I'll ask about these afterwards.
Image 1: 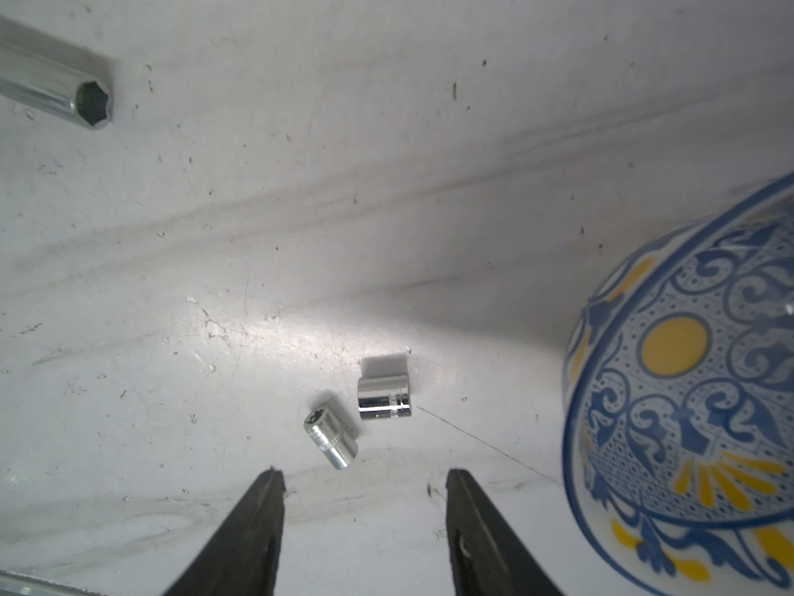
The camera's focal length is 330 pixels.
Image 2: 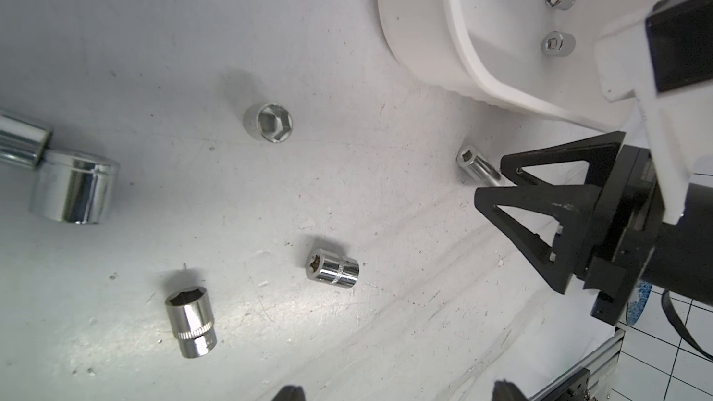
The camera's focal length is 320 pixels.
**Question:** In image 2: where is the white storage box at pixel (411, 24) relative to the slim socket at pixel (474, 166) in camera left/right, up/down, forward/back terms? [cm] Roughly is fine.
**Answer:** left: 5 centimeters, then up: 5 centimeters, then back: 9 centimeters

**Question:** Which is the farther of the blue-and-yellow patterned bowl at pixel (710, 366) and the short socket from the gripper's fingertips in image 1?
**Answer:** the blue-and-yellow patterned bowl

